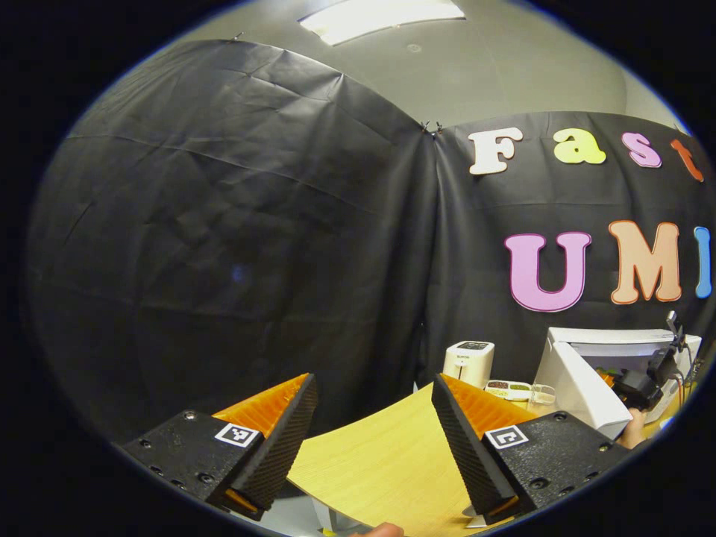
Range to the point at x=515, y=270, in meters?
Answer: 0.694 m.
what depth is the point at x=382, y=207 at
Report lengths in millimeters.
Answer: 759 mm.
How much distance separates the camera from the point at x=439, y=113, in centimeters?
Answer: 107.0 cm.
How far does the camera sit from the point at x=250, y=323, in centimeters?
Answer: 46.8 cm.
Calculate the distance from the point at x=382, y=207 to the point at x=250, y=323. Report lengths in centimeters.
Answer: 55.9 cm.
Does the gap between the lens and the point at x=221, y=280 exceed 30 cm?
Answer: Yes.
